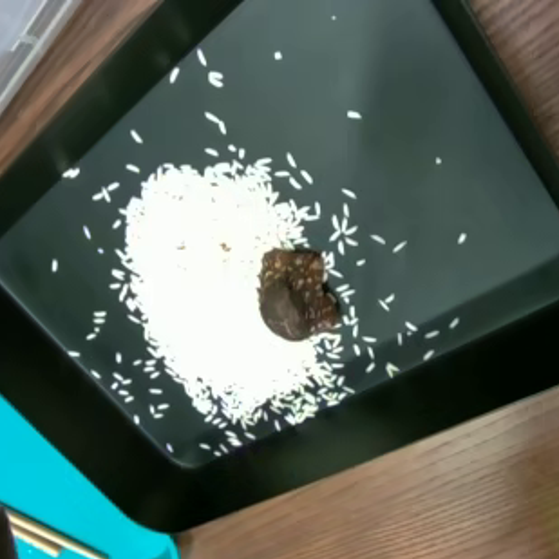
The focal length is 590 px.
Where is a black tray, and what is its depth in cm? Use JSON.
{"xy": [543, 301], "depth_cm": 24.4}
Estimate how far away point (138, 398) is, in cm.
33.1
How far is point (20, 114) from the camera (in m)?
0.26
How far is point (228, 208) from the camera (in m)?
0.26
